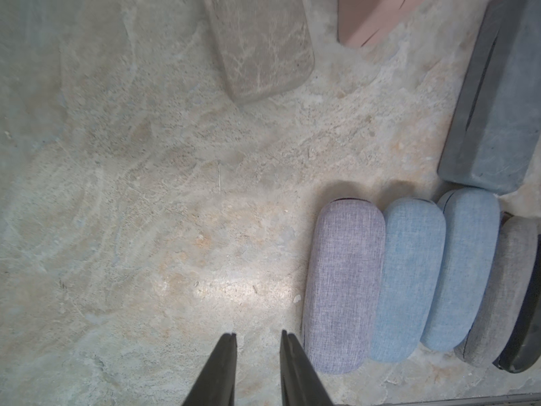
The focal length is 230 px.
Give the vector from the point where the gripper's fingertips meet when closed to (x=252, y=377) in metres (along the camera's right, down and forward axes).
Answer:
(-0.014, 0.114, 0.133)

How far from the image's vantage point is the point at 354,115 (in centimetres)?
21.6

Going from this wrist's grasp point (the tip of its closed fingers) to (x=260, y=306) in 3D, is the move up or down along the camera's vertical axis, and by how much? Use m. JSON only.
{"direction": "down", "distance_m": 0.041}

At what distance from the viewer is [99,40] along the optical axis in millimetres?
164

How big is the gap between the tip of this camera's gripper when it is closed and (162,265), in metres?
0.14

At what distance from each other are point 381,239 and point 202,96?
0.614 feet

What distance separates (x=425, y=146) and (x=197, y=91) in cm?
22.2

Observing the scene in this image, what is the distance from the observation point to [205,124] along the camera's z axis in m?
0.19

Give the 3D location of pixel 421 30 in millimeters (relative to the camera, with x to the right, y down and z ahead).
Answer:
(136, -146, 220)

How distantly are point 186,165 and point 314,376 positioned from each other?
0.547 feet

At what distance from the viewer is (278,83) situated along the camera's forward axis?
0.16 meters

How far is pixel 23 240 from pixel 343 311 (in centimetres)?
26.8

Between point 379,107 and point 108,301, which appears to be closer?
point 108,301

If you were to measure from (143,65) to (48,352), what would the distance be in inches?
9.35

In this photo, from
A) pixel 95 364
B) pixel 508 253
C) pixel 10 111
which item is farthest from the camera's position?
pixel 508 253

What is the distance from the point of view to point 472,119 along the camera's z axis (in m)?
0.22

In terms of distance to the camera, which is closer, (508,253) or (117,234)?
(117,234)

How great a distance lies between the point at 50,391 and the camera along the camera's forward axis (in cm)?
18.4

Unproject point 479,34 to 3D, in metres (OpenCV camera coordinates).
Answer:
(0.198, -0.150, 0.234)

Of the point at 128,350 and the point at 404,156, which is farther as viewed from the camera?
the point at 404,156

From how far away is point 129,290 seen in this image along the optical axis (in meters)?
0.19

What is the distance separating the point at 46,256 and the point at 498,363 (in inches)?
18.72

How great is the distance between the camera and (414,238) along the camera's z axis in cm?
20.8

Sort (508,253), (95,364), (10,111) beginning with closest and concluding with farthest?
(10,111), (95,364), (508,253)

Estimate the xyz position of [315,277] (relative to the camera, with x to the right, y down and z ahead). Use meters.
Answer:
(0.039, 0.062, 0.200)

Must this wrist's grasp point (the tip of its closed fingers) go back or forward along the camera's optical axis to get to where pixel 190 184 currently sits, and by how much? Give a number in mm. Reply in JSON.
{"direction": "forward", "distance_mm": 98}

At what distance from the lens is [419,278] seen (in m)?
0.21
